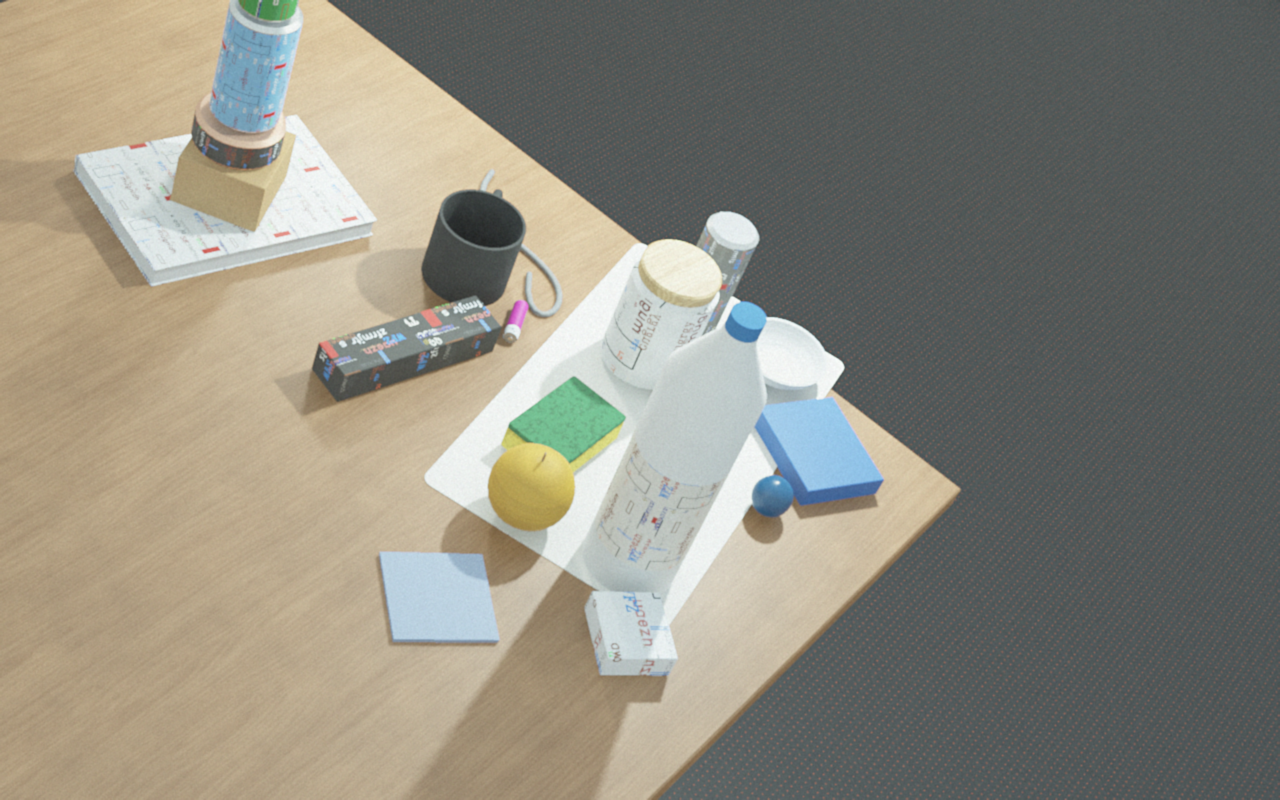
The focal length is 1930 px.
the jar at (660,310) camera range ... 1.81 metres
viewer distance to the battery at (515,321) ... 1.87 metres
the box at (405,348) camera range ... 1.77 metres
pixel (960,291) depth ... 3.48 metres
pixel (1175,119) camera range ... 4.14 metres
lens-to-pixel (1033,65) distance ... 4.11 metres
